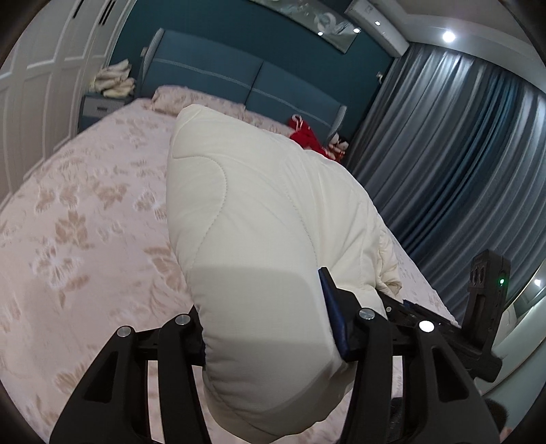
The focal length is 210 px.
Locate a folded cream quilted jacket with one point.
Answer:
[259,218]

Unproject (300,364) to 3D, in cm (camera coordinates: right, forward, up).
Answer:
(1.0, 6.4, -5.2)

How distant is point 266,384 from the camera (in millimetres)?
60

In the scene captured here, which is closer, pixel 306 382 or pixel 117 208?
pixel 306 382

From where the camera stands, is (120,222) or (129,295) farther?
(120,222)

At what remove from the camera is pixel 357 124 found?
2202mm

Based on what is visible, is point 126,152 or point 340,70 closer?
point 126,152

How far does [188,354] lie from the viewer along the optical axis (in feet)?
0.20

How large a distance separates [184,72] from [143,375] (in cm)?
180.4

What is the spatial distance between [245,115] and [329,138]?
3.300 feet

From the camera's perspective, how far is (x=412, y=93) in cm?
149.5

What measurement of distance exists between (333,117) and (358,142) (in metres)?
0.52

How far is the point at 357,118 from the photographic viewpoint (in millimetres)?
2145

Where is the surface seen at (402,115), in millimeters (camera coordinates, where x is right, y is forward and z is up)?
(1308, 1632, 1085)

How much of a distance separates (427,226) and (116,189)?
6.147ft

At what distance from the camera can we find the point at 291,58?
149.9cm

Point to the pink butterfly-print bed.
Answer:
[75, 232]

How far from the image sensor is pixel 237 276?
0.08m

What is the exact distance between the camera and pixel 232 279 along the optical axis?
0.08 m
